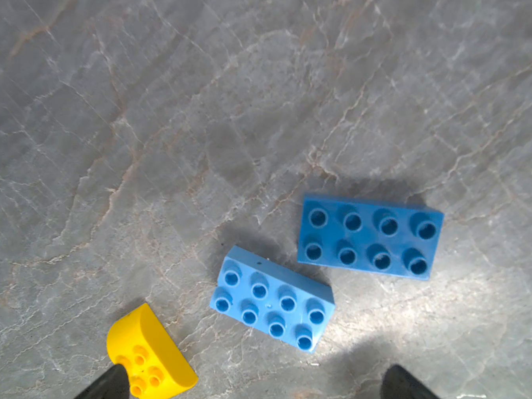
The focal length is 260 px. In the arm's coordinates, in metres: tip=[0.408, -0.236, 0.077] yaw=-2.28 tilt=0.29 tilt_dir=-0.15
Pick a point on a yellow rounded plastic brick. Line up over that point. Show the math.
Yellow rounded plastic brick: pixel (152, 354)
Spot straight below the gripper: (272, 300)
Offset right in the picture ≈ -0.076 m
Offset up in the picture ≈ -0.040 m
Picture right, in the arm's axes = (cos(yaw), sin(yaw)) = (cos(-2.28), sin(-2.28)) = (-0.651, -0.759)
Picture up, in the arm's axes = (-sin(yaw), cos(yaw)) = (0.759, -0.651)
Move = offset right × picture right + offset up × picture up = -0.076 × (-0.651, -0.759) + (-0.040) × (0.759, -0.651) = (0.019, 0.084) m
Goal = tip + move = (0.408, -0.236) + (0.019, 0.084) = (0.427, -0.152) m
Length of the move = √(0.019² + 0.084²) = 0.086 m
Already lined up (within 0.02 m)? 0.086 ≥ 0.02, so no
